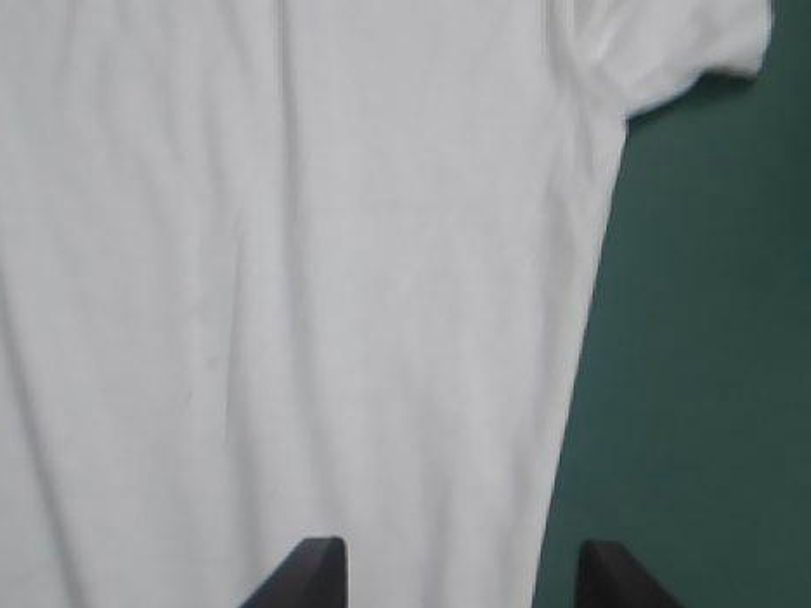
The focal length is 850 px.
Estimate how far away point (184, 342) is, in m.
0.345
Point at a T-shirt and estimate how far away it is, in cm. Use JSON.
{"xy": [246, 264], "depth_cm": 35.4}
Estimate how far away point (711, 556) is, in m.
0.302
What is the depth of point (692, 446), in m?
0.315
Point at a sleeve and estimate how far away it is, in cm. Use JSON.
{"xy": [643, 51], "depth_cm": 37.1}
